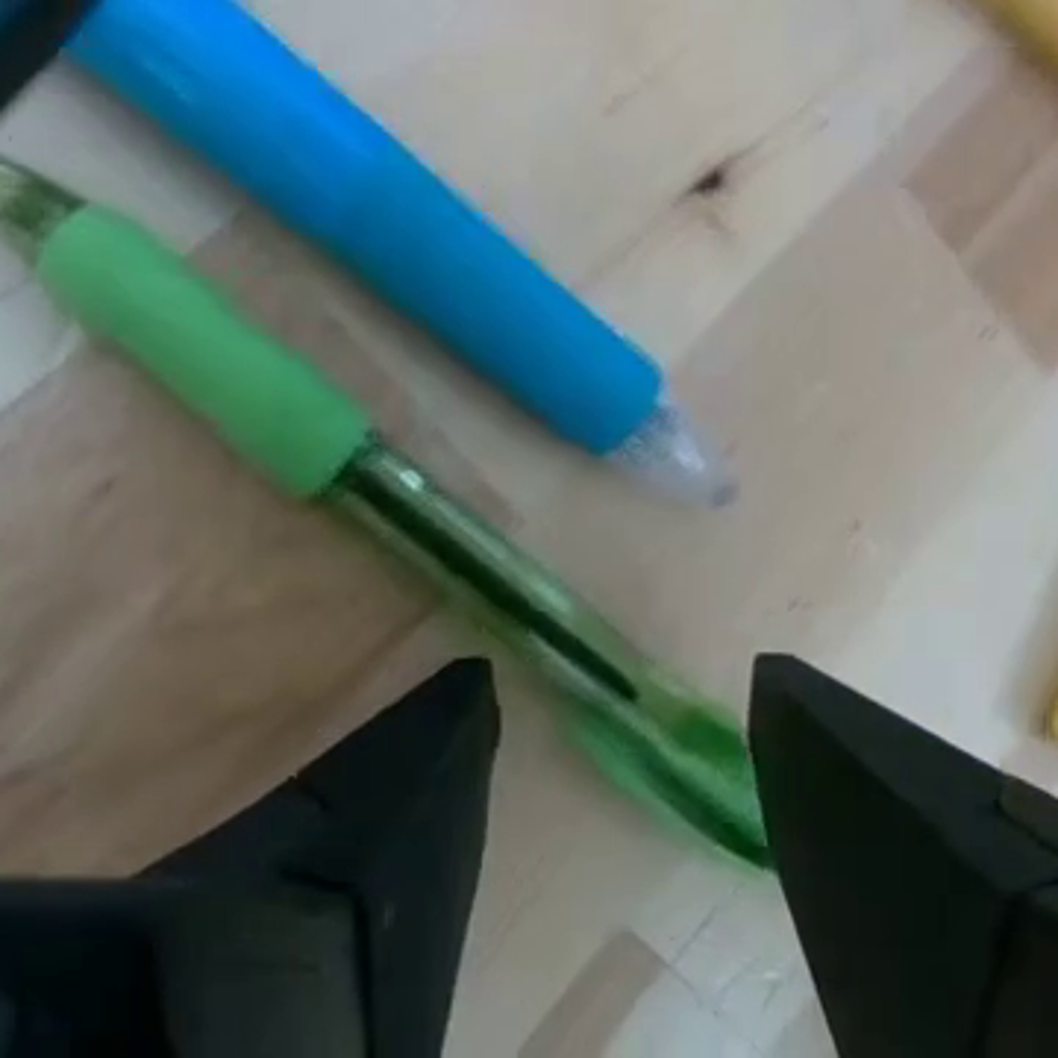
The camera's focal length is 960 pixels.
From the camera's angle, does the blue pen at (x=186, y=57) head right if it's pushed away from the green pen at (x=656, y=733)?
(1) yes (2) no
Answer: (2) no
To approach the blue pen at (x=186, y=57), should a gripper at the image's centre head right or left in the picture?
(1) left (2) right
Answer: (1) left
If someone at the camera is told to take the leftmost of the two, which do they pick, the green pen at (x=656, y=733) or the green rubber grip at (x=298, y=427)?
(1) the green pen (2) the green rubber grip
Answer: (2) the green rubber grip
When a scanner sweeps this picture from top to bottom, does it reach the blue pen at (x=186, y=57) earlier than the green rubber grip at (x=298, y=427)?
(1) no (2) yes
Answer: (2) yes
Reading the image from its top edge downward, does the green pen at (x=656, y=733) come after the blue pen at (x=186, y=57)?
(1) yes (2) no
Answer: (1) yes
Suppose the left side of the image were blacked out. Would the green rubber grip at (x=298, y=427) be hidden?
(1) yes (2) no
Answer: (1) yes
